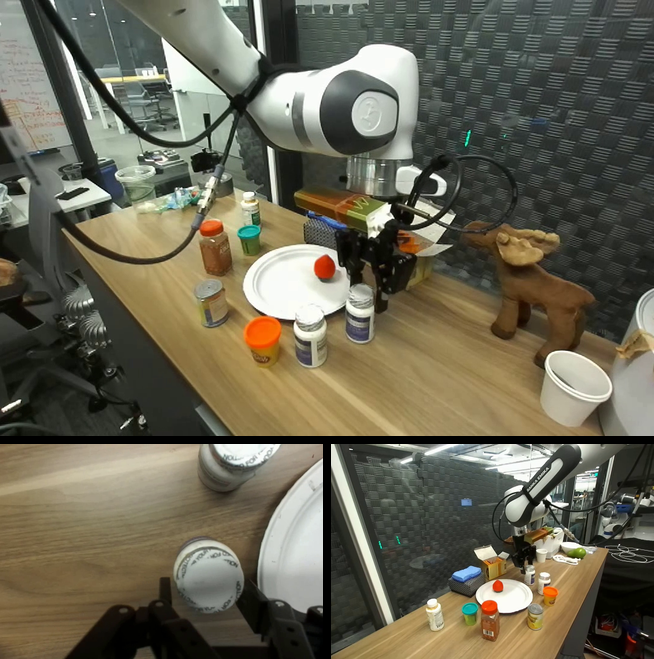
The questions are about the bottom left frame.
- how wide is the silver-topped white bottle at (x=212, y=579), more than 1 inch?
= yes
